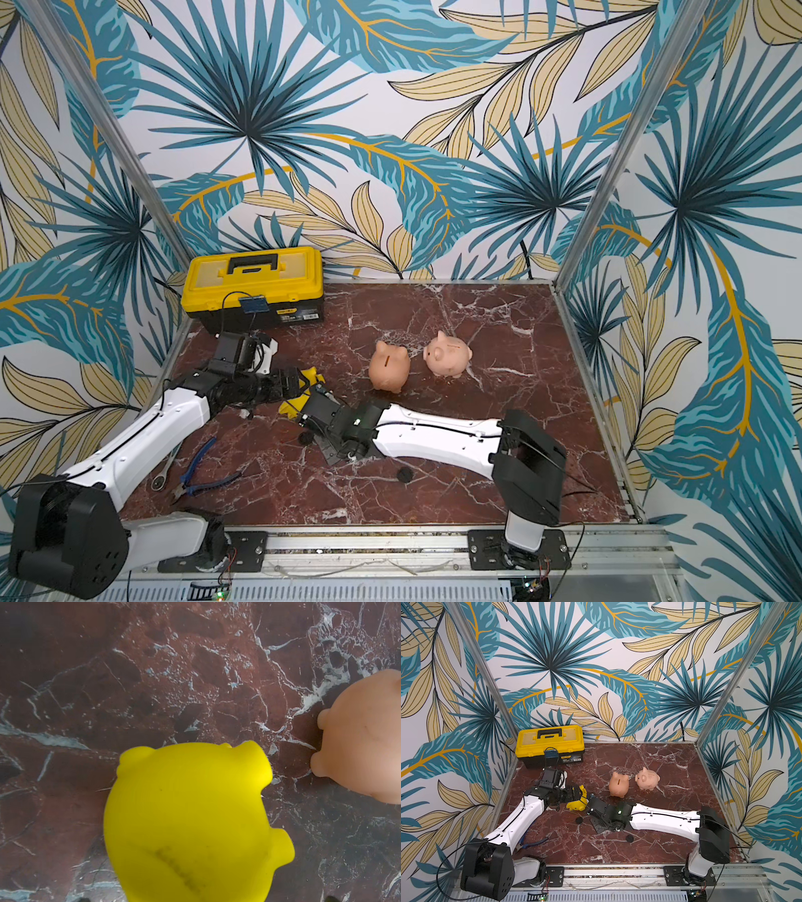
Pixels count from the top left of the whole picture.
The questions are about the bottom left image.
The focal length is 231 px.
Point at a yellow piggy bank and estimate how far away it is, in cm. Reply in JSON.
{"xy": [189, 835], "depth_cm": 11.2}
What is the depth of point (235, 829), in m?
0.116
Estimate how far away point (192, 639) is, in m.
0.211
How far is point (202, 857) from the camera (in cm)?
11.1
